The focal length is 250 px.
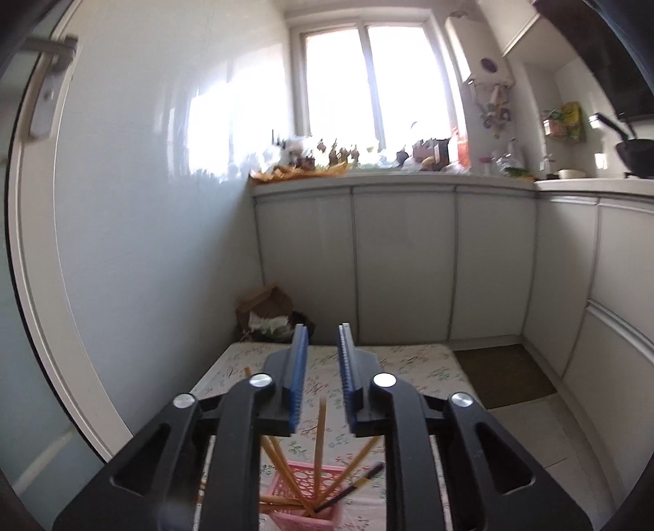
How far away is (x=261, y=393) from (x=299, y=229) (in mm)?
916

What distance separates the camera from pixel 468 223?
2.700 feet

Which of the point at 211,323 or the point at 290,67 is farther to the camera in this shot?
the point at 290,67

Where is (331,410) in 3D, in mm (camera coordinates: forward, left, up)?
(410, -15, -254)

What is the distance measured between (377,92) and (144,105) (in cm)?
144.3

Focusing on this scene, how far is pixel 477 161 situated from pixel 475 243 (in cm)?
70.5

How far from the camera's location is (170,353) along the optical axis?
515mm

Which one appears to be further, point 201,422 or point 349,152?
point 349,152

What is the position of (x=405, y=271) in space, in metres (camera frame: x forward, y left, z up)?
(0.921, -0.313, -0.003)

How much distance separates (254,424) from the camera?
2.50 inches

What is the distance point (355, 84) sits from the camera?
4.394 feet

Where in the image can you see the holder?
[304,496]

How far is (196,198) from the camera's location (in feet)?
2.08

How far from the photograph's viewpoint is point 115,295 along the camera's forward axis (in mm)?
374

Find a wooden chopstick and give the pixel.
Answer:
[320, 437]

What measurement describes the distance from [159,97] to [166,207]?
304mm

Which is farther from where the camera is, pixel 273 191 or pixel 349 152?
pixel 349 152

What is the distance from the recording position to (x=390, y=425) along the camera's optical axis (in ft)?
0.21

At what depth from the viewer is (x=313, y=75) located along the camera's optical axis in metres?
1.38
